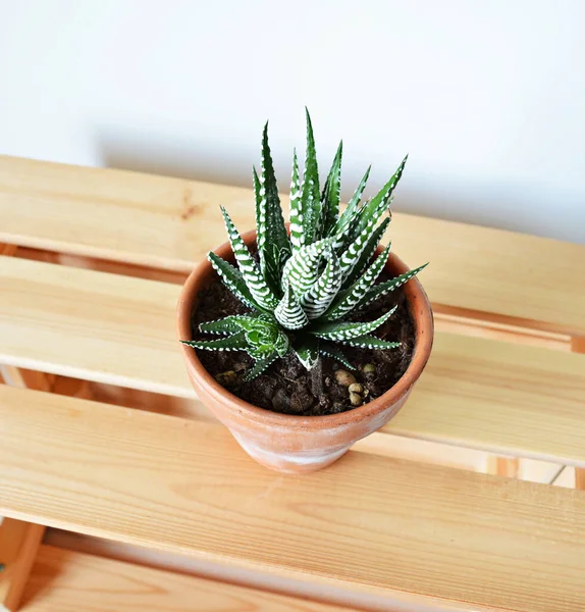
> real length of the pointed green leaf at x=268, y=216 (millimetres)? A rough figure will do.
64 mm
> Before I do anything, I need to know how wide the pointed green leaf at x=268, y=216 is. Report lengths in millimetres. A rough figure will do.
10 mm
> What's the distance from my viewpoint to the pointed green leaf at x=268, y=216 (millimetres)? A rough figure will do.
369 mm
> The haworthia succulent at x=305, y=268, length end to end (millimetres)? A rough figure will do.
96 mm
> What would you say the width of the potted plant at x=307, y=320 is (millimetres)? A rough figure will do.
100 mm
